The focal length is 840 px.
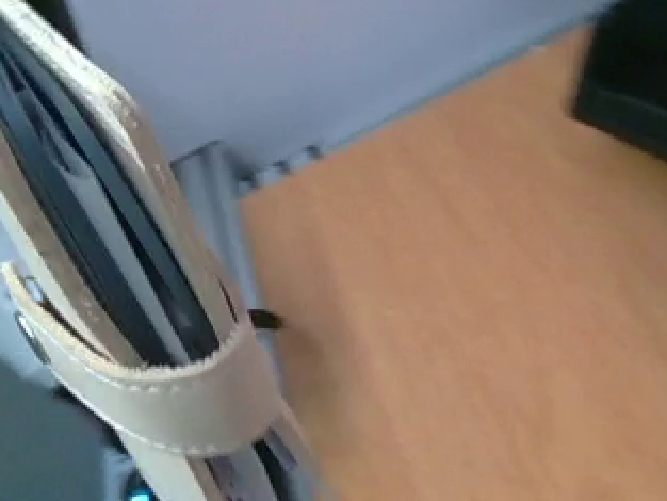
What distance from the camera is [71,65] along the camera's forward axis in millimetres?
101

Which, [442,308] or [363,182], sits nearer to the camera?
[442,308]

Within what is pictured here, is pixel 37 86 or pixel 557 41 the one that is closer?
pixel 37 86

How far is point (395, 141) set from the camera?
667 millimetres

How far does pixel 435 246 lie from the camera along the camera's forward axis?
0.58 m

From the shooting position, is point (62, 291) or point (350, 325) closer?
point (62, 291)

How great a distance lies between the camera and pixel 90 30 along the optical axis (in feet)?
2.19

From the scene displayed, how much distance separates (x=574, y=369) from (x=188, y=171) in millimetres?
406

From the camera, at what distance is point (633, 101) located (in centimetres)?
52.5

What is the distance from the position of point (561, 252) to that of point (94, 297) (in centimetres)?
45.8

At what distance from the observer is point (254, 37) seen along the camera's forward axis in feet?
2.30

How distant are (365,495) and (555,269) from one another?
0.18 m

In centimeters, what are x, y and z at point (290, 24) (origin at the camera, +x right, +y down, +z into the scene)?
(-3.4, -18.7, 70.1)

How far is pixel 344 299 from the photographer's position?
22.87 inches

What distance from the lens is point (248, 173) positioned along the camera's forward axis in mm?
762

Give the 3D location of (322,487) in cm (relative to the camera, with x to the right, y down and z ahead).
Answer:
(-0.6, 13.8, 48.9)

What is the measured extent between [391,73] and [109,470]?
41.0 cm

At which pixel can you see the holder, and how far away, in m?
(169, 372), 0.115 m
